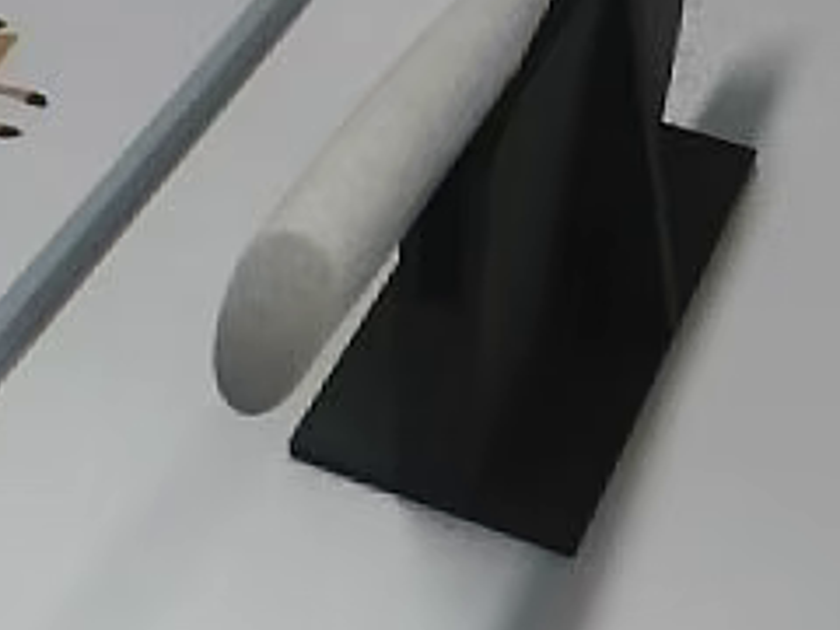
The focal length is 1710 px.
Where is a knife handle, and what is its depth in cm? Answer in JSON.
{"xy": [383, 204], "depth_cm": 29.2}
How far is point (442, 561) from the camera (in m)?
0.427
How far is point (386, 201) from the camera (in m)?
0.293
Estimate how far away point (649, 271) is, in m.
0.461
